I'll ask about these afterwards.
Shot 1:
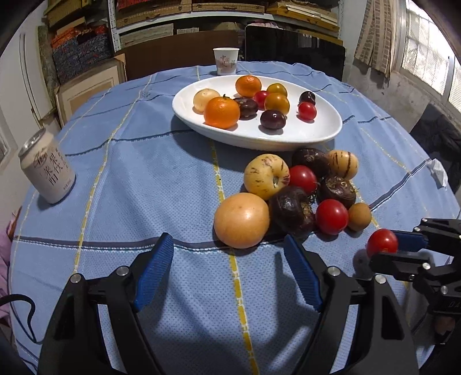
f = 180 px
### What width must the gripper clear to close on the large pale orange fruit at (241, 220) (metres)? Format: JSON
{"result_m": 0.041}

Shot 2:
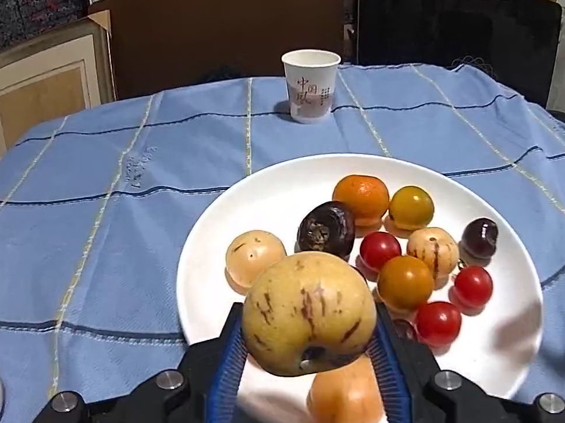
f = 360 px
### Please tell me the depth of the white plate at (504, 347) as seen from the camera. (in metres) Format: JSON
{"result_m": 0.202}

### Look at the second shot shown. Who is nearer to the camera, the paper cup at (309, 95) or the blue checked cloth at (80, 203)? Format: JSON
{"result": "blue checked cloth"}

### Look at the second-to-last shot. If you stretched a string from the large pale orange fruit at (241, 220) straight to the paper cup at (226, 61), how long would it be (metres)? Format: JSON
{"result_m": 0.454}

